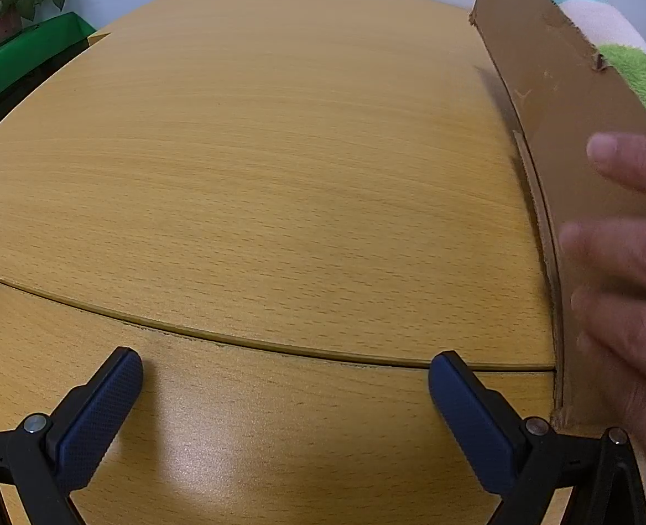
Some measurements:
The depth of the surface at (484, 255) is 15 cm.
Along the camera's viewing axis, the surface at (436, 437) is 10 cm out.
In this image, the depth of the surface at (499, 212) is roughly 17 cm.
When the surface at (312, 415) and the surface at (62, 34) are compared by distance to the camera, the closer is the surface at (312, 415).
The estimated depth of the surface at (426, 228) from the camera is 16 cm.
